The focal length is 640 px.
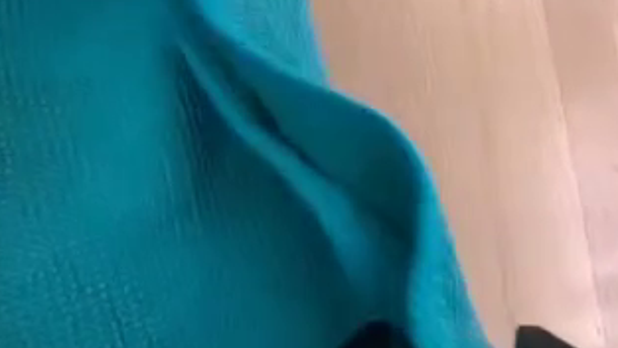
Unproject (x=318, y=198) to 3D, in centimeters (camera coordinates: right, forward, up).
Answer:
(0.2, 11.7, -0.5)

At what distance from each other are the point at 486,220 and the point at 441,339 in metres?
0.10

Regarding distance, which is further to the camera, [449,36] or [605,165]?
[605,165]

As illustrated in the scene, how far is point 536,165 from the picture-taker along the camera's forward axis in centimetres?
20.5

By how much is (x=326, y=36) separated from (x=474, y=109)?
54mm

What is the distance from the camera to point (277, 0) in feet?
0.46

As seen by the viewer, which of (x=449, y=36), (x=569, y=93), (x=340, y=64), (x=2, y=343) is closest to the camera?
(x=2, y=343)

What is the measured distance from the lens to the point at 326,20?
17.3 centimetres

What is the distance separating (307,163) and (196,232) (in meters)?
0.02

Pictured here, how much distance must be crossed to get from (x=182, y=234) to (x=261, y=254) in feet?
0.05

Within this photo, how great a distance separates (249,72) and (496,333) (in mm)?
102

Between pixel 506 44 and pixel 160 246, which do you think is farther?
pixel 506 44

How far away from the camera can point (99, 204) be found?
0.12m

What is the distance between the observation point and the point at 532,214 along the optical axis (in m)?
0.20

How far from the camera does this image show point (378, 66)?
0.586 ft

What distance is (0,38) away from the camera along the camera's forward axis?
118mm

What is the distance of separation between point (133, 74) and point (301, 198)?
0.04m

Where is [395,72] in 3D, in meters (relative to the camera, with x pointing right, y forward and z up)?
(0.025, 0.182, 0.028)

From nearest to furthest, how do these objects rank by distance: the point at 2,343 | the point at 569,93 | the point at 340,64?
1. the point at 2,343
2. the point at 340,64
3. the point at 569,93

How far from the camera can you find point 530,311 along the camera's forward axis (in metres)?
0.18

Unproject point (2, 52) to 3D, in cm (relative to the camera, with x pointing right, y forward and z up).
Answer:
(-5.0, 11.7, 2.0)

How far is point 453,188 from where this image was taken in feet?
0.59

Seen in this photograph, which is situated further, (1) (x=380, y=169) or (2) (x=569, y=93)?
(2) (x=569, y=93)
